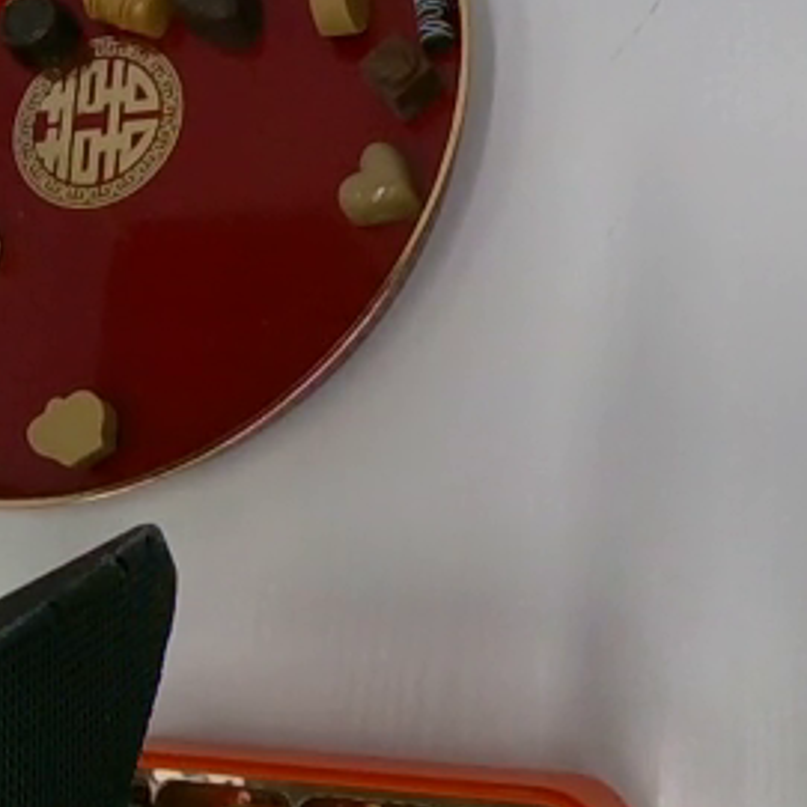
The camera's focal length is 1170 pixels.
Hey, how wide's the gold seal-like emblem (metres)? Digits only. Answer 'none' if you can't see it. 0.069
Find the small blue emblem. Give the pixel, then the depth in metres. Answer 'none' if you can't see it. none
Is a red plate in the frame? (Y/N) Y.
